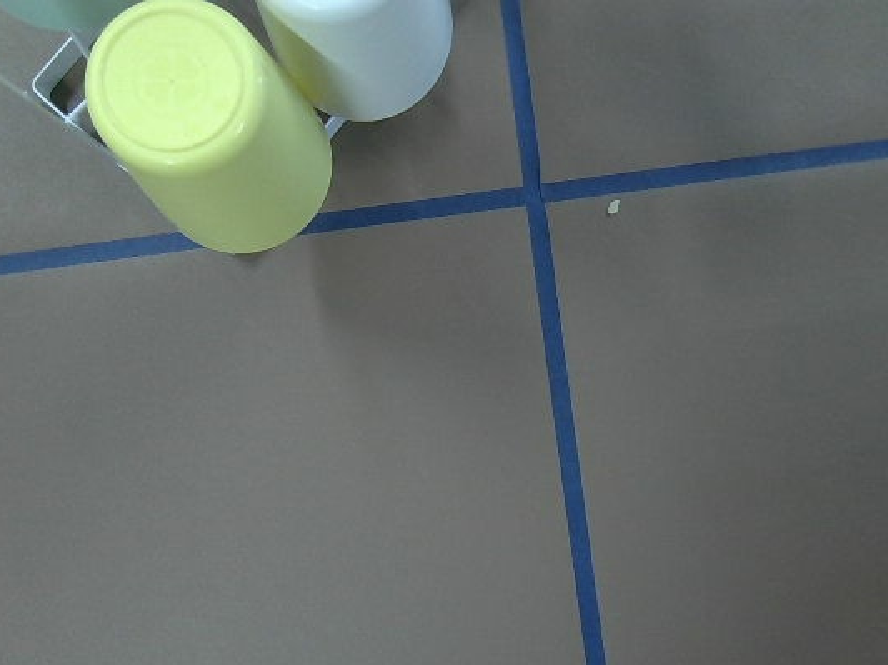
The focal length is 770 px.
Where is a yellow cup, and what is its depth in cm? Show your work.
Position in the image: (192, 107)
Opposite edges: (137, 183), (277, 67)
Apparent span = sqrt((277 - 137)^2 + (183 - 67)^2) = 182 px
Real span ≈ 5.9 cm
Depth = focal length * real span / apparent span = 770 * 5.9 / 182 = 25.0 cm
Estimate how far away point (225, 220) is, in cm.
28.1
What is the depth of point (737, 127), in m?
0.394
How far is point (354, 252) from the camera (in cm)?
39.4
